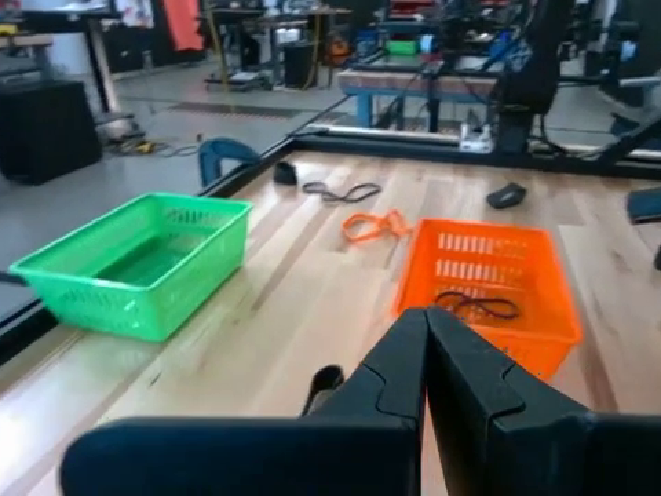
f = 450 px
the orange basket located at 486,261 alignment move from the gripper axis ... Right by 76 mm, then down by 86 mm
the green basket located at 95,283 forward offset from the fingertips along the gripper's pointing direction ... 170 mm
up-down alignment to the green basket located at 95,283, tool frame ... Down by 64 mm
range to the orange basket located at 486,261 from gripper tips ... 294 mm
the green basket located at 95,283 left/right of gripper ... Left
